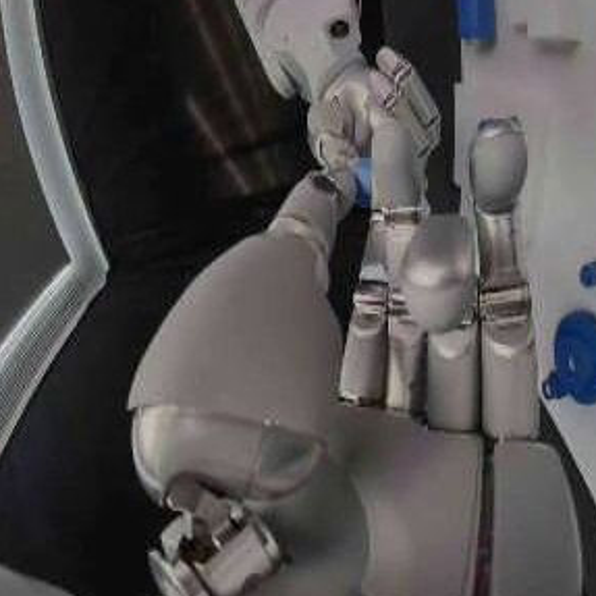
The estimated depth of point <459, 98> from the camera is 257 millimetres.
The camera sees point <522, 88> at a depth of 162 millimetres.
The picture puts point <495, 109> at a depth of 204 millimetres.
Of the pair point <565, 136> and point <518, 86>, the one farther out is point <518, 86>.
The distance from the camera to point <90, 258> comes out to 1539 millimetres.
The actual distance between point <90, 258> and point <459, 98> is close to 1984 millimetres.
